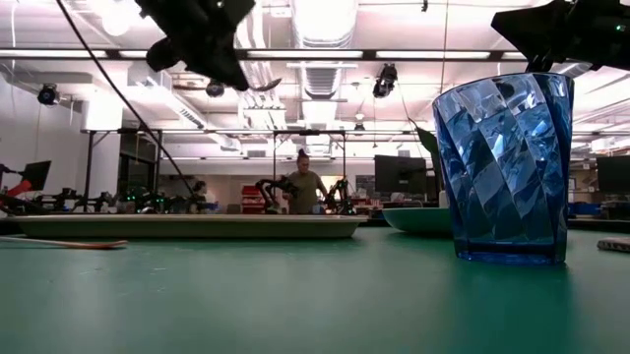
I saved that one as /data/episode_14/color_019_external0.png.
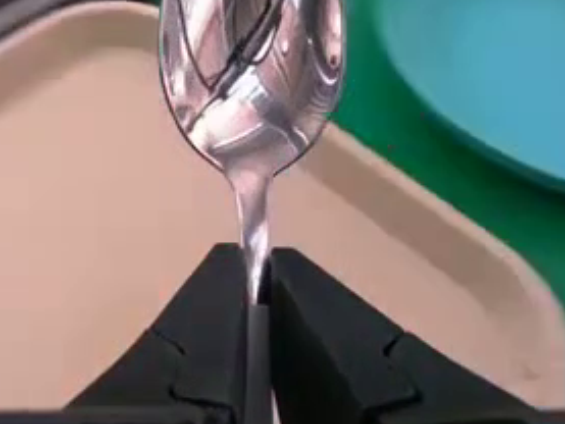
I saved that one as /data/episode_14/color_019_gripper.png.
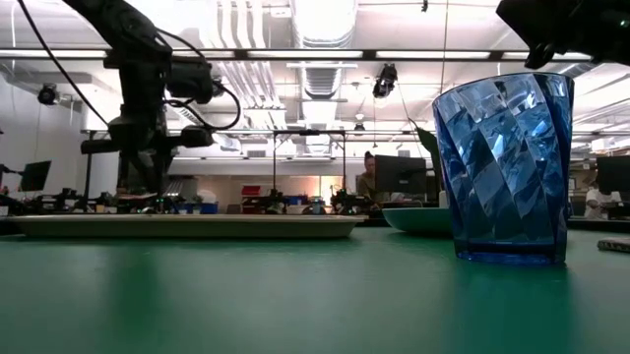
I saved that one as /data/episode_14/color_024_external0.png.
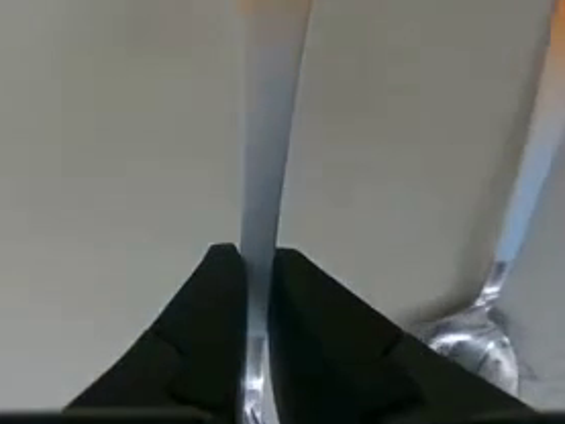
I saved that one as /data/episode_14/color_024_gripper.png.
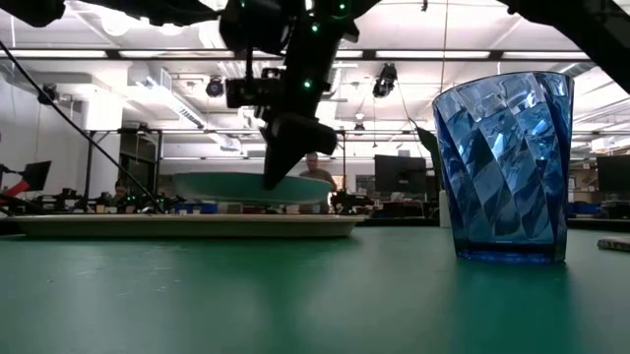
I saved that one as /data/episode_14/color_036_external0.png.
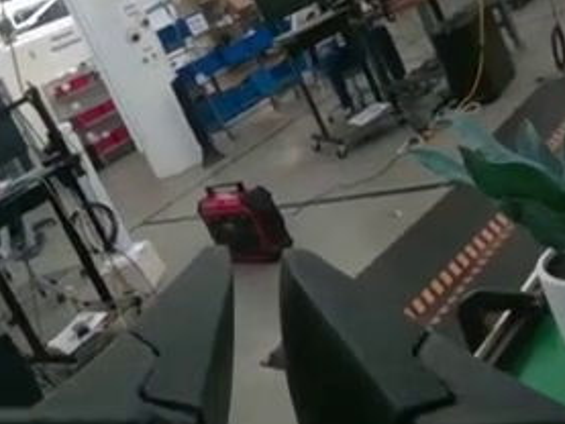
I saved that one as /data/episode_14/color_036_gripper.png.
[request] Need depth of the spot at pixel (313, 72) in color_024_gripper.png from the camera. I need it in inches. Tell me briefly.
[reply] Estimated at 6.0 inches.
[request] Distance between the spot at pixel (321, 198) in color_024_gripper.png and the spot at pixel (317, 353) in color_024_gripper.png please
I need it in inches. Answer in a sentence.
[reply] The distance is about 4.0 inches.
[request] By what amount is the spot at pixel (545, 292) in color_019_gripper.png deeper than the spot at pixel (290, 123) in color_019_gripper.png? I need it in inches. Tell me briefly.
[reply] Close to 8.4 inches.
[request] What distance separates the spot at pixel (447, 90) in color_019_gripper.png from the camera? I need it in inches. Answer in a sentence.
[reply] It's roughly 16.9 inches from the lens.
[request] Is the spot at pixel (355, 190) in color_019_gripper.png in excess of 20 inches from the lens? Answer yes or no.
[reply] no
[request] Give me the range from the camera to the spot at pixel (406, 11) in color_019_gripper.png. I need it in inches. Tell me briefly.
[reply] 17.8 inches, roughly.
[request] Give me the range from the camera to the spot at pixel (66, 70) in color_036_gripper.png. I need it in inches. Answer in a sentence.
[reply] That's 206.2 inches.
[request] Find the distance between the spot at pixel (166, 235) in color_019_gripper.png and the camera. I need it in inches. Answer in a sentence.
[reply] It's 13.8 inches away.
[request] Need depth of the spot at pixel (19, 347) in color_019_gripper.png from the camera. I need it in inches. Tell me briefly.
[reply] Estimated at 12.1 inches.
